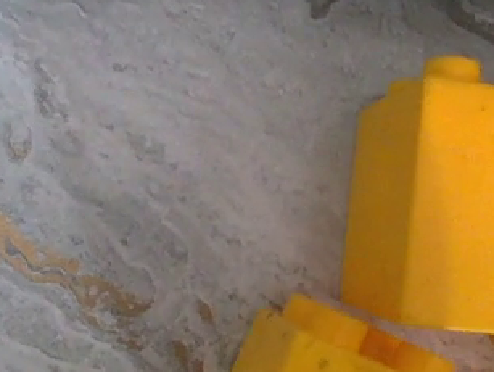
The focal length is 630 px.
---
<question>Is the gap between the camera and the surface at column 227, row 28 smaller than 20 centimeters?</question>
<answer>Yes.</answer>
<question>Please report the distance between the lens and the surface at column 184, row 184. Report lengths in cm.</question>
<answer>12.1</answer>
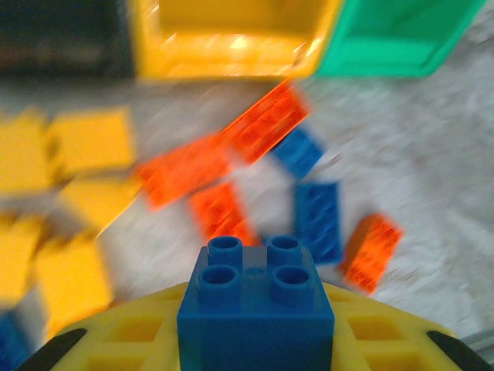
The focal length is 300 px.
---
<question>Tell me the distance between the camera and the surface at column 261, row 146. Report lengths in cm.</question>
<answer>21.7</answer>
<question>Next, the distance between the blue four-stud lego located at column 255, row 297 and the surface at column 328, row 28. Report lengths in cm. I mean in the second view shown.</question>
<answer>18.4</answer>
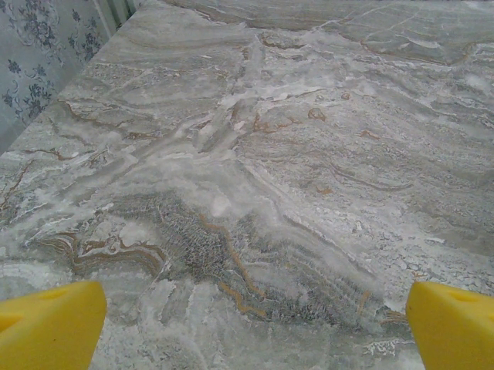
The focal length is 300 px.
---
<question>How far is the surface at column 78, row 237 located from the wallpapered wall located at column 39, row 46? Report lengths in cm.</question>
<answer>24.5</answer>
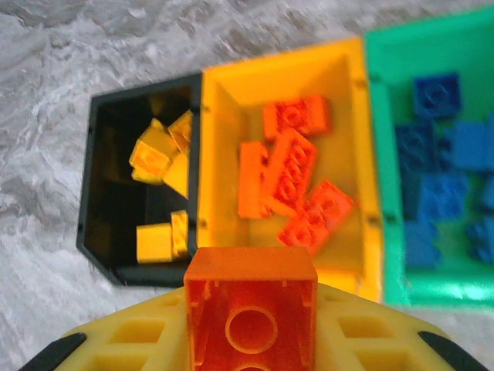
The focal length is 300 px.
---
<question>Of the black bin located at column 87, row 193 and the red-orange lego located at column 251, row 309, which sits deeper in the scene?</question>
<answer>black bin</answer>
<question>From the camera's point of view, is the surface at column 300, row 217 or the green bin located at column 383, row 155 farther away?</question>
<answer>surface at column 300, row 217</answer>
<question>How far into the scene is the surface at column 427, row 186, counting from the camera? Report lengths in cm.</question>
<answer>19.7</answer>
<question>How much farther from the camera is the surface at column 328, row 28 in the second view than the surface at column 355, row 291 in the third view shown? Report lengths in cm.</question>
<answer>4.2</answer>
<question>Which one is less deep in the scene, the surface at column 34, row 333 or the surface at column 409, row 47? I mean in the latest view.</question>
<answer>surface at column 409, row 47</answer>
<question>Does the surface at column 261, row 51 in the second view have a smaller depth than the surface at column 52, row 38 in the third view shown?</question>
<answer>Yes.</answer>
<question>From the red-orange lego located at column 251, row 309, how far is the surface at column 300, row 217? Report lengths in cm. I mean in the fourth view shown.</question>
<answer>18.1</answer>
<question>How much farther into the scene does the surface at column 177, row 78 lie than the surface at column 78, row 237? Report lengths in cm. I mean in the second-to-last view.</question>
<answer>10.2</answer>
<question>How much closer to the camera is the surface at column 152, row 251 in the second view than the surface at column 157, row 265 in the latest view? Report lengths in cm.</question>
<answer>6.0</answer>
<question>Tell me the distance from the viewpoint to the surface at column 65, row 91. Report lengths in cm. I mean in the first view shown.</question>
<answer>11.9</answer>
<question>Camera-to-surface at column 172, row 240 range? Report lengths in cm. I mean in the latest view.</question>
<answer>27.7</answer>
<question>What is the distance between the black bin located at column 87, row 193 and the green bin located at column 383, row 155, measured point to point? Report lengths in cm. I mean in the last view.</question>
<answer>23.9</answer>
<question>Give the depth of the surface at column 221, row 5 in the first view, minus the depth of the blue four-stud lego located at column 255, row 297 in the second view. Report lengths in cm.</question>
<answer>5.6</answer>
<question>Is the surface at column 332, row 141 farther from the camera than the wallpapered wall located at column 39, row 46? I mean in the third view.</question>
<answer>No.</answer>
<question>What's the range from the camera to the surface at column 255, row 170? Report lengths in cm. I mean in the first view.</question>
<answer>12.3</answer>
